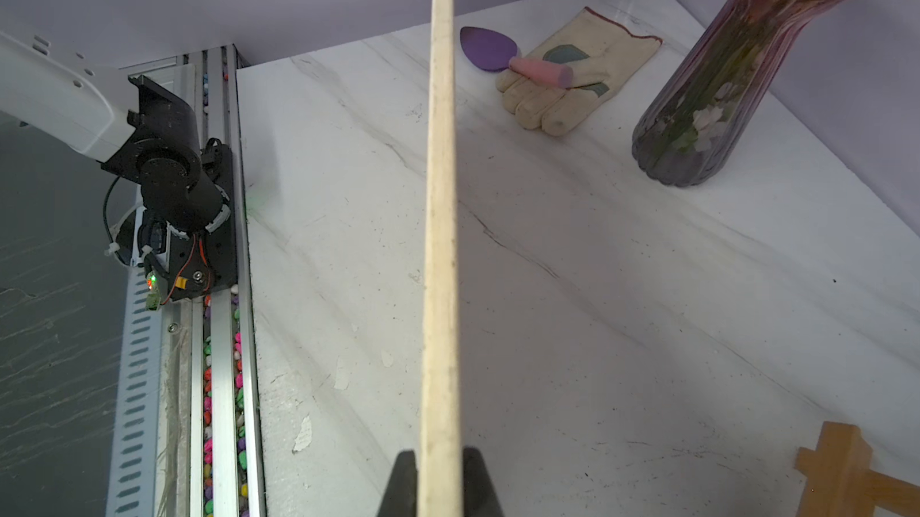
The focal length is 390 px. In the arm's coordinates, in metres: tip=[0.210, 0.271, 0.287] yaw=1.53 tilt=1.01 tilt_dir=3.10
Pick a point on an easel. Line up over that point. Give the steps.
Easel: at (845, 487)
Going straight down, the gripper lands at: (436, 472)
Offset right in the picture ≈ 0.287 m
Offset up in the picture ≈ 0.004 m
Picture right, in the arm's axes = (cos(yaw), sin(yaw)) = (cos(1.53), sin(1.53)) = (0.041, 0.999)
Picture up, in the arm's axes = (-sin(yaw), cos(yaw)) = (-0.999, 0.041)
Move = offset right × picture right + offset up × picture up = 0.287 × (0.041, 0.999) + 0.004 × (-0.999, 0.041) = (0.008, 0.287) m
Goal = tip + move = (0.210, 0.271) + (0.008, 0.287) = (0.218, 0.558) m
Distance to move = √(0.008² + 0.287²) = 0.287 m
Already lined up (within 0.02 m)? 0.287 ≥ 0.02, so no
